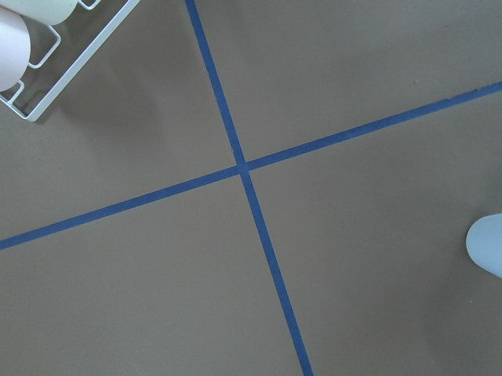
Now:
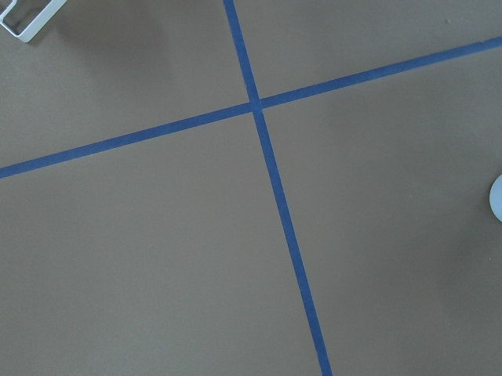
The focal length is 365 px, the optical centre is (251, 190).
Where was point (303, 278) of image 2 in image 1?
[294, 327]
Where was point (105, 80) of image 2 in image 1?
[105, 152]
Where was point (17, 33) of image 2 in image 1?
[26, 114]
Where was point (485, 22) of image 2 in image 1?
[450, 80]
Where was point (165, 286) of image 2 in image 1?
[166, 340]
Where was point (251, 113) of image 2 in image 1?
[239, 176]
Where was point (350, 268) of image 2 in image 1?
[338, 316]
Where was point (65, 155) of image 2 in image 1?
[71, 222]
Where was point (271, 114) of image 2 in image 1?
[257, 175]
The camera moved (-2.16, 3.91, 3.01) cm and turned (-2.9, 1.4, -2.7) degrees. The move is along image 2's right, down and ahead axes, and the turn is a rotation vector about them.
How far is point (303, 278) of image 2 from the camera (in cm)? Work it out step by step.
Same point in image 1: (294, 327)
Lens distortion: small
Corrected for the turn = (294, 327) rotated by (2.9, -1.4, 2.7) degrees = (278, 308)
Parallax in y = 308 − 278 = 30 px
Pixels from centre = 308 − 190 = 118 px
Depth = (focal length × move down − pixels from centre × move ahead) / parallax = (365 × 3.91 − 118 × 3.01) / 30 = (1427.15 − 355.18) / 30 = 1071.97 / 30 = 35.7 cm
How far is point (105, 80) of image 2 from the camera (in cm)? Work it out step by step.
Same point in image 1: (105, 152)
Lens distortion: small
Corrected for the turn = (105, 152) rotated by (2.9, -1.4, 2.7) degrees = (96, 126)
Parallax in y = 126 − 80 = 46 px
Pixels from centre = 126 − 190 = -64 px
Depth = (focal length × move down − pixels from centre × move ahead) / parallax = (365 × 3.91 − (-64) × 3.01) / 46 = (1427.15 − (-192.64)) / 46 = 1619.79 / 46 = 35.2 cm
